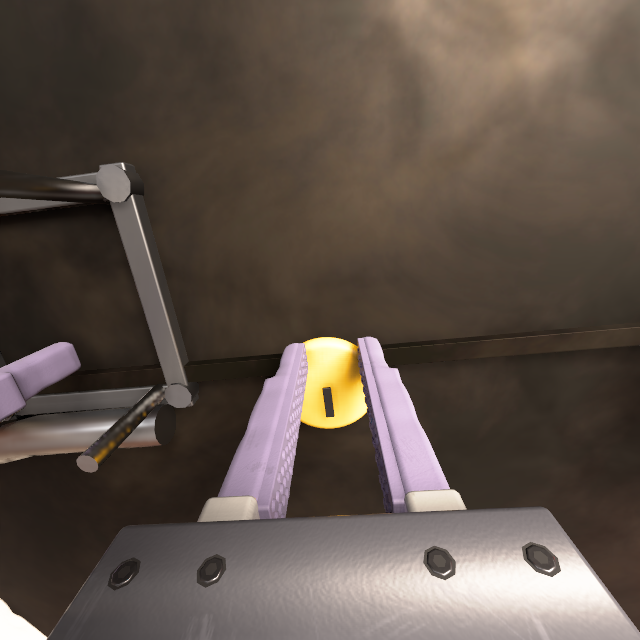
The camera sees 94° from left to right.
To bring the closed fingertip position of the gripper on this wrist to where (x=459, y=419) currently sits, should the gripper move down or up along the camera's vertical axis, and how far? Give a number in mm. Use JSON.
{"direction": "down", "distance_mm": 49}

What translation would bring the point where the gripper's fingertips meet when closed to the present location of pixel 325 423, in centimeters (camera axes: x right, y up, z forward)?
(-0.3, -4.4, 1.5)

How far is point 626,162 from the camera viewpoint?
0.495 ft

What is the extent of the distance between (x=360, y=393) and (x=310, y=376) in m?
0.031

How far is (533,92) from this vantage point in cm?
14.3

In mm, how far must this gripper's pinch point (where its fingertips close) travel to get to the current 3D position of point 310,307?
33

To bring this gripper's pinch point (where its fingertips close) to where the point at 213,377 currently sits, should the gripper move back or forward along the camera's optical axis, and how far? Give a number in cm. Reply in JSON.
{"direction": "forward", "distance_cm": 2.4}

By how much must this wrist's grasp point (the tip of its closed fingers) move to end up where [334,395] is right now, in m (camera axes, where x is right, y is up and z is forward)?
(0.002, -0.026, 0.009)

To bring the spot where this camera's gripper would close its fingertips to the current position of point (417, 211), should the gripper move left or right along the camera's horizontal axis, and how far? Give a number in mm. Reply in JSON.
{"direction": "right", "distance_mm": 46}

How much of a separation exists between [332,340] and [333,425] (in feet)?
0.181

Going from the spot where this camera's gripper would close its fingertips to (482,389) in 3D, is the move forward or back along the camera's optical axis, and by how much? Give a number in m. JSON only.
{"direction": "forward", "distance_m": 0.028}

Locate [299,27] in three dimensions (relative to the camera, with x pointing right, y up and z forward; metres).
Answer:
(-0.010, 0.136, 0.138)

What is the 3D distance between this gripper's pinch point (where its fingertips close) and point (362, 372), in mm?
38

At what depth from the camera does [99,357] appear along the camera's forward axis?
0.198 meters

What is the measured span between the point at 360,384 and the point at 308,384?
0.099ft

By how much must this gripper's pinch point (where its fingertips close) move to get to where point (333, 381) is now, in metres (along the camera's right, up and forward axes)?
(0.001, -0.017, 0.006)

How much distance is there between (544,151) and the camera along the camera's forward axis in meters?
0.151

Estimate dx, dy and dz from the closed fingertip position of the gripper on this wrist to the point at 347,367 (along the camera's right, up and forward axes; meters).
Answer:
(0.009, -0.008, 0.002)

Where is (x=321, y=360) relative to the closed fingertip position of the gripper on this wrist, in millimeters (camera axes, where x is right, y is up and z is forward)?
(-6, -4, 2)

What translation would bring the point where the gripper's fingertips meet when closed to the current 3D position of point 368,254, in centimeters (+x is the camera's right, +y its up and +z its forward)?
(2.1, 5.6, 0.3)
